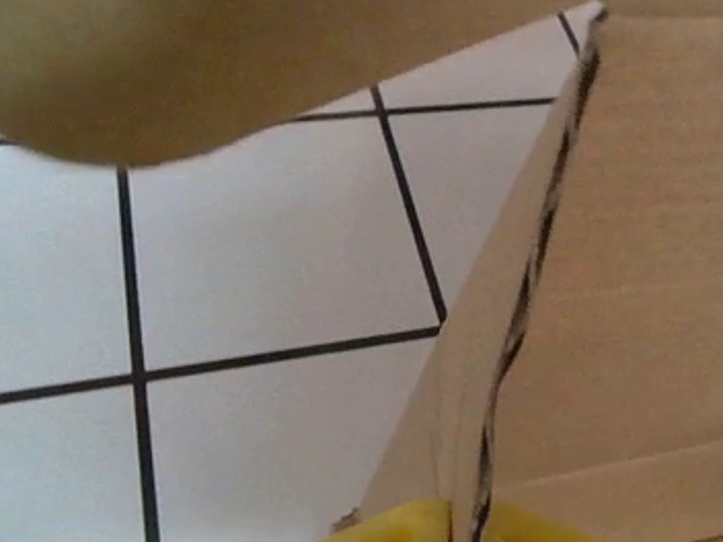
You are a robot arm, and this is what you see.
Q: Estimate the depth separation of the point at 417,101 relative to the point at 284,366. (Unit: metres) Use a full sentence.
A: From the viewpoint, the point at 417,101 is farther than the point at 284,366 by approximately 0.069 metres.
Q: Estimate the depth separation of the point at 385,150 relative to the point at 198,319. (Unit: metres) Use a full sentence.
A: From the viewpoint, the point at 385,150 is farther than the point at 198,319 by approximately 0.047 metres.
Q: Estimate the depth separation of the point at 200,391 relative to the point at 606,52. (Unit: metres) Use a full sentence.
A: From the viewpoint, the point at 200,391 is farther than the point at 606,52 by approximately 0.189 metres.
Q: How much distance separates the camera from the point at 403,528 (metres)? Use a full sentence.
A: Relative to the camera, the point at 403,528 sits at a depth of 0.084 metres.
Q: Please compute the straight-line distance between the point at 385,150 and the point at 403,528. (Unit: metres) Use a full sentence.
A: From the point at 385,150 to the point at 403,528 it is 0.244 metres.
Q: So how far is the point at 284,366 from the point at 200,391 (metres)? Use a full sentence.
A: From the point at 284,366 to the point at 200,391 it is 0.027 metres.
